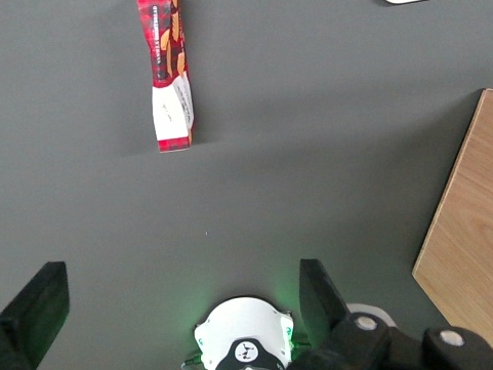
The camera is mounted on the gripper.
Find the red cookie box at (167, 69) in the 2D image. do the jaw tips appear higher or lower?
In the 2D image, the jaw tips appear lower than the red cookie box at (167, 69).
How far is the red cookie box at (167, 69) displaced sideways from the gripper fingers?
About 3.9 centimetres left.
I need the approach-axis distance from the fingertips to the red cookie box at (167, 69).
35.2 centimetres more.
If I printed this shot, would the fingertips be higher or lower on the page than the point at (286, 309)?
In the shot, the fingertips appear higher than the point at (286, 309).
